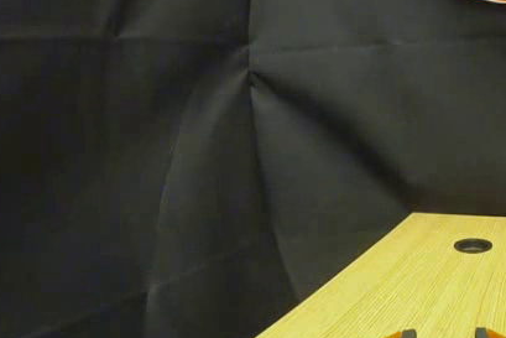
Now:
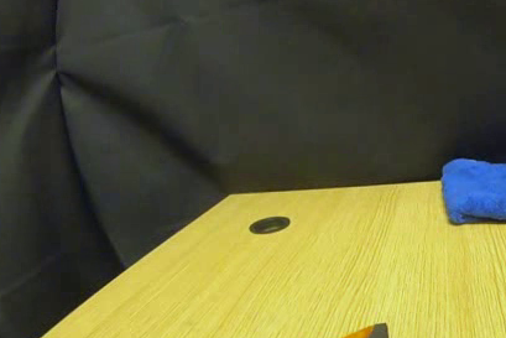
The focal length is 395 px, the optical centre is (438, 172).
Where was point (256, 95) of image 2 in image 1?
[465, 125]
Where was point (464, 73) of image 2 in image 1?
out of view
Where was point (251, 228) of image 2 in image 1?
[455, 246]
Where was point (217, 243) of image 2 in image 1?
[426, 257]
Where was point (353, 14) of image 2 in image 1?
out of view
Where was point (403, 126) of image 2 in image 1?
out of view
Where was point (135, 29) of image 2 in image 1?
[339, 43]
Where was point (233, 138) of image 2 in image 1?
[433, 161]
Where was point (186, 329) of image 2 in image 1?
out of view
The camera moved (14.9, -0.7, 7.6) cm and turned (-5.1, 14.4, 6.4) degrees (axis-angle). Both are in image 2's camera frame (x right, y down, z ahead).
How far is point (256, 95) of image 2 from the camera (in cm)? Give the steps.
Same point in image 1: (465, 125)
Lens distortion: too large to triangulate
Estimated depth ≈ 54.8 cm
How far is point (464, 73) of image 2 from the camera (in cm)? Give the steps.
Same point in image 1: out of view, so can't triangulate
Estimated depth ≈ 54.5 cm
